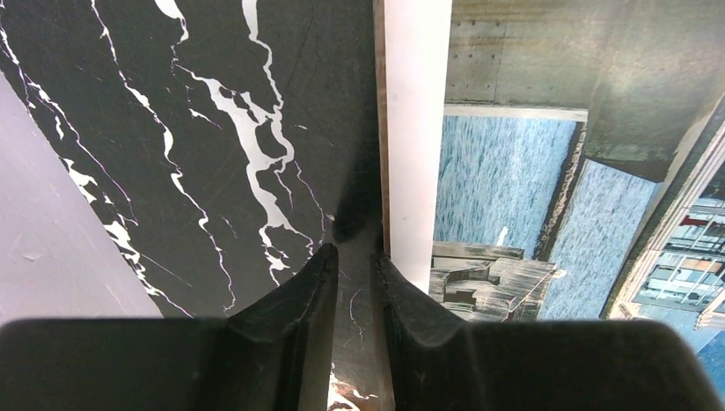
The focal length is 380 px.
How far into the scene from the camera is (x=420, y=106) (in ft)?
0.328

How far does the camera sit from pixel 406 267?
0.140 metres

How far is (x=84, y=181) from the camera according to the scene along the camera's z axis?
0.167 m

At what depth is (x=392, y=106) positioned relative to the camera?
10.1 centimetres

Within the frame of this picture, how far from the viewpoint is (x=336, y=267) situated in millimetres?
148

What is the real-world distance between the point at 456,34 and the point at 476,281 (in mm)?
86

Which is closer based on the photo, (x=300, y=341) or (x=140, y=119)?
(x=300, y=341)

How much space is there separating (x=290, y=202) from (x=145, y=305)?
15.8cm

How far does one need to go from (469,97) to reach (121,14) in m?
0.102

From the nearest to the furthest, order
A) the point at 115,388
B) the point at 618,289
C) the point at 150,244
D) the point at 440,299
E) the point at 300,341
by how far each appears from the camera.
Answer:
the point at 115,388
the point at 300,341
the point at 618,289
the point at 440,299
the point at 150,244

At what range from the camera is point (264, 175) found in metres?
0.137

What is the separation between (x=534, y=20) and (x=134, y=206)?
0.559 ft

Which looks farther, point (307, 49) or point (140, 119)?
point (140, 119)

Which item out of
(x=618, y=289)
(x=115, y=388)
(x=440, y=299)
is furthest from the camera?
(x=440, y=299)

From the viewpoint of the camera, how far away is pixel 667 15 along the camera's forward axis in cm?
7.6

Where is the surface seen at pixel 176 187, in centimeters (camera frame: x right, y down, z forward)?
(-7.6, -0.8, 15.3)

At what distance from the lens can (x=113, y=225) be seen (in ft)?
0.606

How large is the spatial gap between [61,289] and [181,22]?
6.40 inches

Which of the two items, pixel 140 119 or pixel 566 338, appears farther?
pixel 140 119

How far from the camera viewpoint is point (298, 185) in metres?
0.136

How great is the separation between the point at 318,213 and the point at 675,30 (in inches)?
4.35

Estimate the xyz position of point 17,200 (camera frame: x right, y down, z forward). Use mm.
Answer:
(-150, -2, 162)

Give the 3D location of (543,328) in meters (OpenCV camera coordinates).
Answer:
(0.016, 0.011, 0.033)
